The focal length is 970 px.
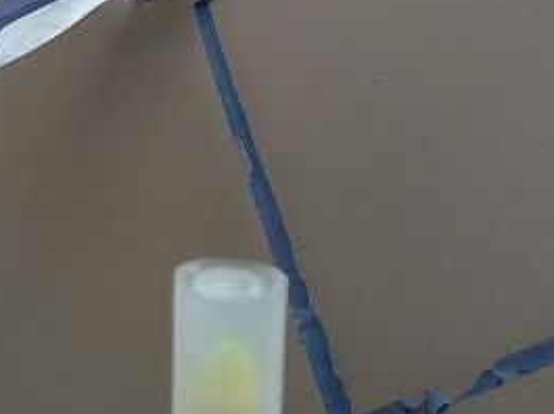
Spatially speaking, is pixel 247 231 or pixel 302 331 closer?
pixel 302 331

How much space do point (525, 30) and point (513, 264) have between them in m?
0.142

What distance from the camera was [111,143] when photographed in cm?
56.3

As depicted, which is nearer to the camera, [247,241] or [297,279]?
[297,279]

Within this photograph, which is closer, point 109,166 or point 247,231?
point 247,231

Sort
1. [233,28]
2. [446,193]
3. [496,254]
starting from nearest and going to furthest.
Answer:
[496,254], [446,193], [233,28]

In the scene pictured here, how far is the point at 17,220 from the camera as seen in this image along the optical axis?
1.808ft

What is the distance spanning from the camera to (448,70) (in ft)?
1.600

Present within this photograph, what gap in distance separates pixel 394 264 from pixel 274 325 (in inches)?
11.46

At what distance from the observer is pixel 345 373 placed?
391 mm

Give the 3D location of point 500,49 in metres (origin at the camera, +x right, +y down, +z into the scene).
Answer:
(0.107, -0.077, 0.482)

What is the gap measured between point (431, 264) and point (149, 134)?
0.682 ft

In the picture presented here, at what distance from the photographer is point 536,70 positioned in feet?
1.521

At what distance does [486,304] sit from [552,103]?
10.9 cm

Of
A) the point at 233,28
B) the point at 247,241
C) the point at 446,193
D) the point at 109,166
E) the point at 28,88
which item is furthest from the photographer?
the point at 28,88

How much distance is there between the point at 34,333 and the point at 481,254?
22.1 centimetres

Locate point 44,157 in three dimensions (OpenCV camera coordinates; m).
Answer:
(-0.142, -0.030, 0.582)

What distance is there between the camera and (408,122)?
0.474m

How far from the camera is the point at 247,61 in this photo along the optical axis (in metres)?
0.562

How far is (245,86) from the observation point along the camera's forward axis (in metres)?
0.547

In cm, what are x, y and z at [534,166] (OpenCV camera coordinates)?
(10.7, -1.8, 42.5)

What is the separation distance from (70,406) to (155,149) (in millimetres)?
164

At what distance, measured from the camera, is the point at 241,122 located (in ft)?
1.726
